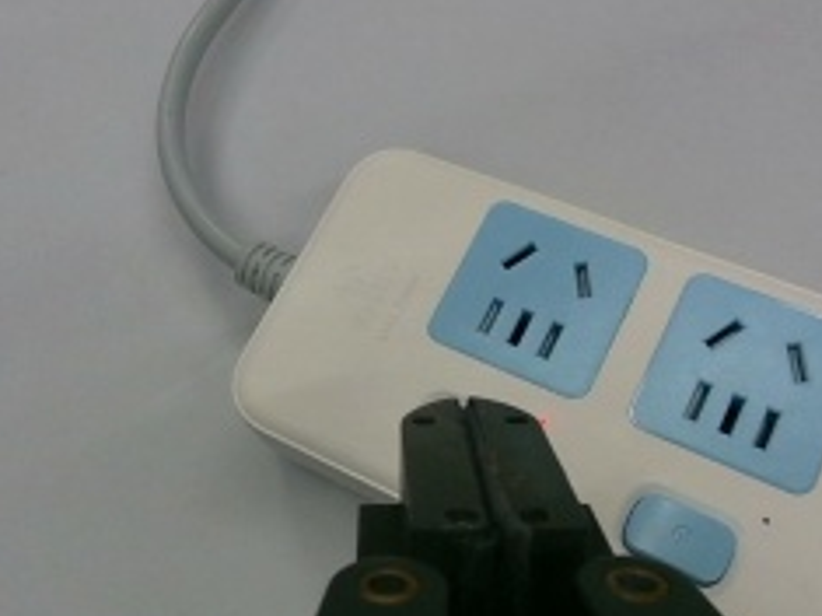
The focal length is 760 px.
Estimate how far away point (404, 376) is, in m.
0.15
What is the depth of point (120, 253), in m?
0.20
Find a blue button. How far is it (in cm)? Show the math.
Location: (680, 533)
Opposite edges: (631, 514), (732, 562)
Size in the image = sqrt((732 - 631)^2 + (562 - 514)^2) = 112 px
True size ≈ 1.8 cm
Distance = focal length * true size / size in the image = 760 * 1.8 / 112 = 12.2 cm
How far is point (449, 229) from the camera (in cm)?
15.9
